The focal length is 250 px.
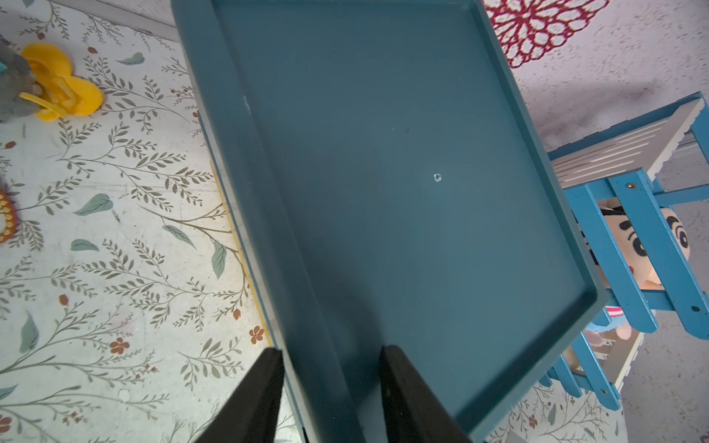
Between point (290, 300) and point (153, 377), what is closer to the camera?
point (290, 300)

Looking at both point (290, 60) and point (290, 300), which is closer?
point (290, 300)

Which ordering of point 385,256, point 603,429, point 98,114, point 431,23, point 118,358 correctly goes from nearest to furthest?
point 385,256 < point 431,23 < point 118,358 < point 98,114 < point 603,429

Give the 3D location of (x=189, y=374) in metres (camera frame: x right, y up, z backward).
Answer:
(-0.149, -0.146, -0.251)

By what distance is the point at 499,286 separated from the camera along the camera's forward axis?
12.6 centimetres

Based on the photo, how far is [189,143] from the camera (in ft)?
0.962

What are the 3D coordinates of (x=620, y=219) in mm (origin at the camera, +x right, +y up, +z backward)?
(353, 0, -307)

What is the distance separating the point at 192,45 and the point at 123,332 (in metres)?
0.267

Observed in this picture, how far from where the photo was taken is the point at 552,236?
149mm

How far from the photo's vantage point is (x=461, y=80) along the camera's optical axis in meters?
0.146

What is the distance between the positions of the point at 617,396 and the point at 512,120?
1.373 ft

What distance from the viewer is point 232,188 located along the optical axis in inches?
3.42

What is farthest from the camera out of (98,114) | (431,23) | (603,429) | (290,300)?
(603,429)

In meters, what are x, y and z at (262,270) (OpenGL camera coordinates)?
(-0.026, -0.016, -0.085)

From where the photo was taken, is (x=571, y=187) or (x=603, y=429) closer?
(x=571, y=187)

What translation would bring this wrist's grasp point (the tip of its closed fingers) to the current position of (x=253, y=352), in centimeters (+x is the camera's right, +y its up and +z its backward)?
(-9.2, -8.8, -18.0)

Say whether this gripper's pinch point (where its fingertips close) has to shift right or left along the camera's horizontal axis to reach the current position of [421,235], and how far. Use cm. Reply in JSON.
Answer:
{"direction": "right", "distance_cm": 3.9}

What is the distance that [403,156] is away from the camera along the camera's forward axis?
0.119 meters

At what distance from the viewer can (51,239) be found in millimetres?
234

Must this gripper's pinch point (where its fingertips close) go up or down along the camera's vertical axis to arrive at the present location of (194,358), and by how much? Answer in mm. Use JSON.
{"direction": "down", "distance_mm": 83}

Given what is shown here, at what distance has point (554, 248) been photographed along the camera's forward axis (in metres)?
0.148

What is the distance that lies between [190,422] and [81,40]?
0.402 metres

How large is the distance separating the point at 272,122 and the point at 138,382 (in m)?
0.281

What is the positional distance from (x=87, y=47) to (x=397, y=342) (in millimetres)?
416

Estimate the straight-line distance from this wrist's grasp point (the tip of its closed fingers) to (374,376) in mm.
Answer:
15

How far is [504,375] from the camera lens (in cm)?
11.5

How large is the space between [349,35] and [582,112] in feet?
1.907
